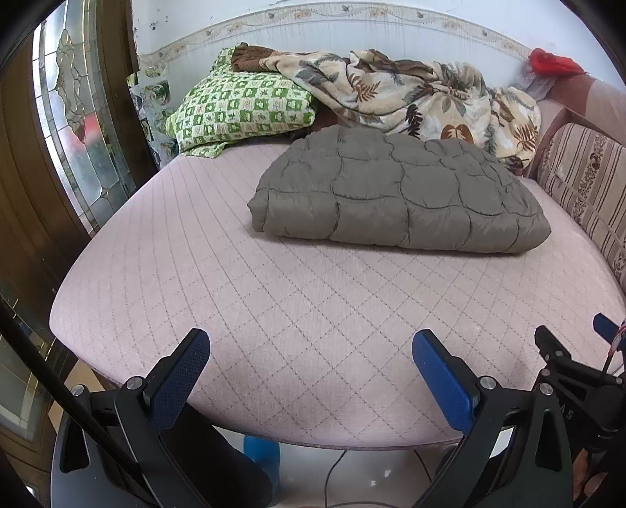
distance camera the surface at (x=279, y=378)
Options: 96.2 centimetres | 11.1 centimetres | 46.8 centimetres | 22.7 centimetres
22.7 centimetres

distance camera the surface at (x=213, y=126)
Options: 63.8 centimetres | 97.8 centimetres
63.8 centimetres

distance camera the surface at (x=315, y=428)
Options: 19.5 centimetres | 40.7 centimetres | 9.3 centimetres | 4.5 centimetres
19.5 centimetres

